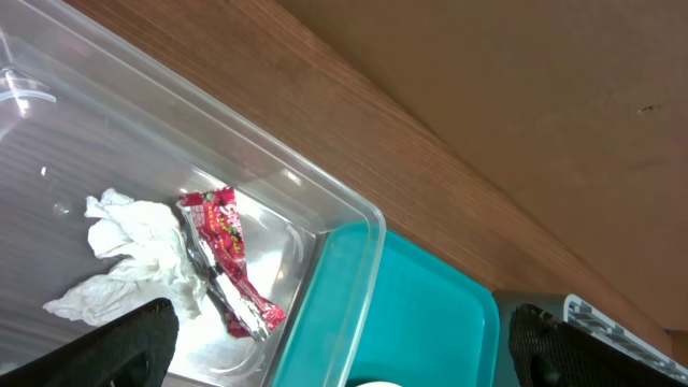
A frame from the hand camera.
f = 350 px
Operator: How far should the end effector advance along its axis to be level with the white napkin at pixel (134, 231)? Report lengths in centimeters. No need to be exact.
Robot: 16cm from the fingertips.
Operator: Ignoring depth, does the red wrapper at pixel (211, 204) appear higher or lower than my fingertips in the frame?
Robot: In the frame, the red wrapper at pixel (211, 204) appears higher than the fingertips.
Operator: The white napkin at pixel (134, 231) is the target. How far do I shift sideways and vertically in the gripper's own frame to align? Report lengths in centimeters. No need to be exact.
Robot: Go 16cm to the left and 7cm down.
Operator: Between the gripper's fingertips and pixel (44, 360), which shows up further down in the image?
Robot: In the image, pixel (44, 360) appears further down.
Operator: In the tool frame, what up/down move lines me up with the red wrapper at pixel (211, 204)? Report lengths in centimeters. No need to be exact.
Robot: Move 7cm down.
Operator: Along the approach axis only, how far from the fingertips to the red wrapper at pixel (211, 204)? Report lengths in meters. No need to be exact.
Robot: Estimated 0.19m.
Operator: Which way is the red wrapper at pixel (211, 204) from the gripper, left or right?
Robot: My answer: left.
